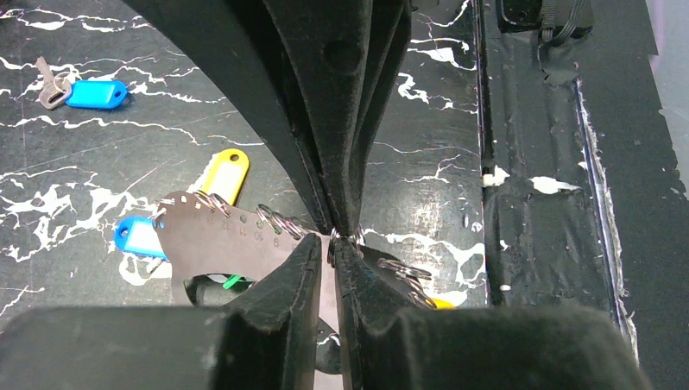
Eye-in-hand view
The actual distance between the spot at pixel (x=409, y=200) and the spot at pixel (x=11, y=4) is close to 14.2 inches.
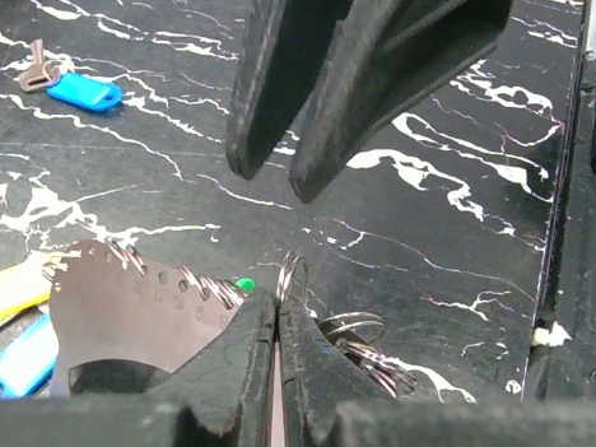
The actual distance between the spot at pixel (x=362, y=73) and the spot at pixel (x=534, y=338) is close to 7.6 inches.
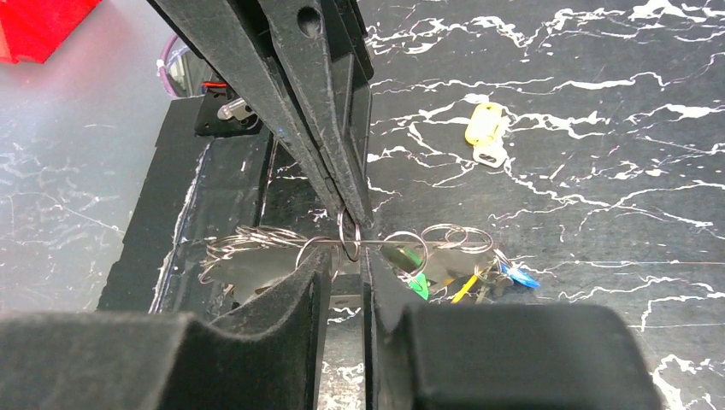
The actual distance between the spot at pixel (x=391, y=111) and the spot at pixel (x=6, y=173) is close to 16.7 inches.
